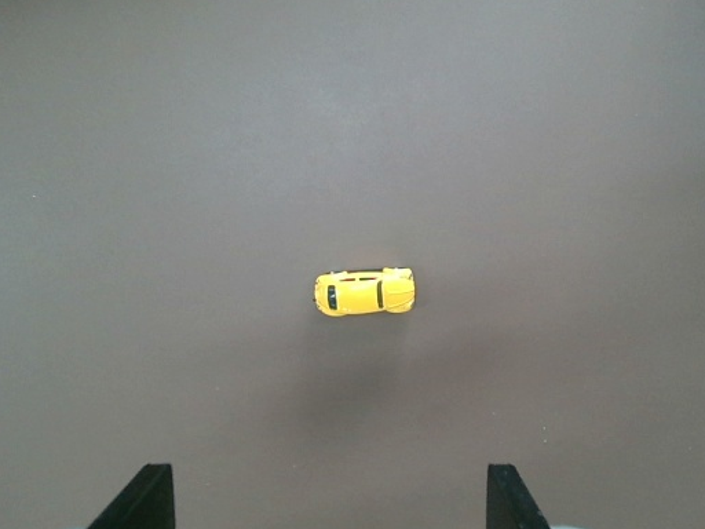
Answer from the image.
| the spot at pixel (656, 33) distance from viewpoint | 53.7cm |
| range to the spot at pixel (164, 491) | 15.1cm |
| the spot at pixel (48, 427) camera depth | 61.3cm |
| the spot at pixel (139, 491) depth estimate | 13.3cm |
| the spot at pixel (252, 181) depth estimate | 56.8cm |
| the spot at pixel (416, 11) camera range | 54.0cm |
